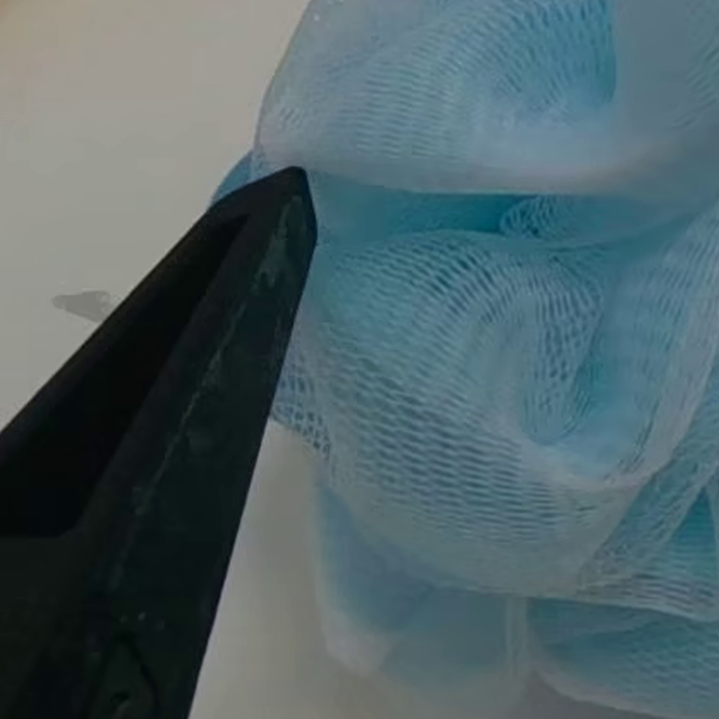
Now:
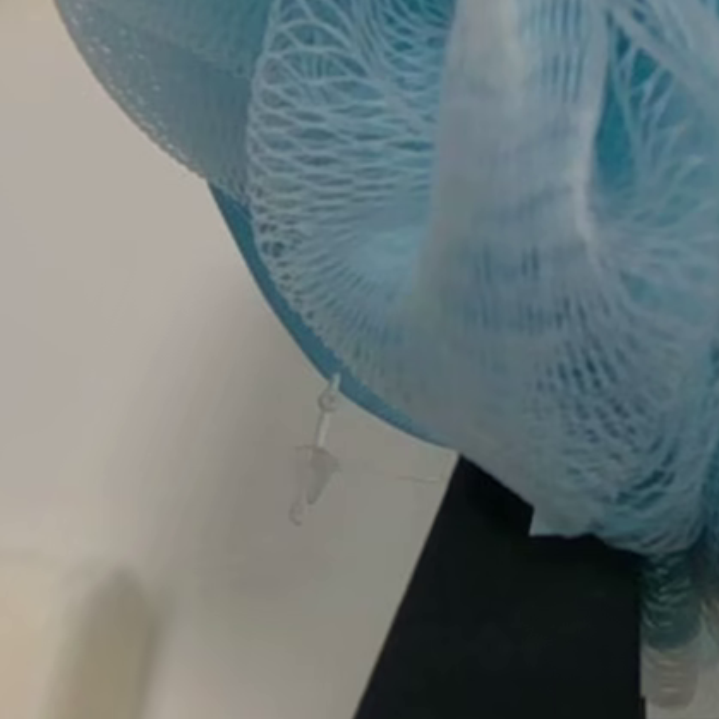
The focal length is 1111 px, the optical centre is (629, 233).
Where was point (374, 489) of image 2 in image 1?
[274, 579]
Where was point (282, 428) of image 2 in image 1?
hidden
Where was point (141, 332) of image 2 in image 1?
hidden
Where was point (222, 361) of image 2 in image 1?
hidden
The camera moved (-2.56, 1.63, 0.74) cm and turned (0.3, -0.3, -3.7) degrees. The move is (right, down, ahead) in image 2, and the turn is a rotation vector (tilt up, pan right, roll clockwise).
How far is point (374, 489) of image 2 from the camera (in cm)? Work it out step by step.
Match in image 1: (274, 579)
Lens distortion: small
Without the rotation = (274, 579) rotated by (-0.3, 0.3, 3.7) degrees = (258, 561)
Parallax in x = 258 - 374 = -116 px
Pixels from centre = 258 - 629 = -371 px
Depth = (focal length * move right - pixels from centre * move ahead) / parallax = (1111 * (-2.56) - (-371) * 0.74) / (-116) = (-2844.16 - (-274.54)) / (-116) = -2569.62 / (-116) = 22.2 cm
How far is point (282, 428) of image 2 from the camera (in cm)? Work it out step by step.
Match in image 1: hidden, so can't triangulate
Estimated depth ≈ 22.8 cm
